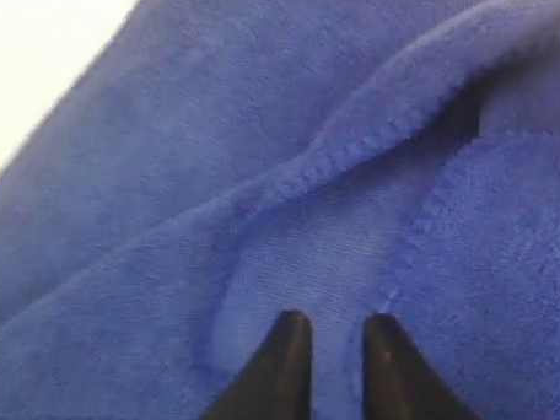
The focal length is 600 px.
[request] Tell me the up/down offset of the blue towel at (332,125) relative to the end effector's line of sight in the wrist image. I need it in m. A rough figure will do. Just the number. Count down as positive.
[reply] -0.03
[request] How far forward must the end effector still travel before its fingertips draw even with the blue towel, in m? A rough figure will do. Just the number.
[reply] 0.08
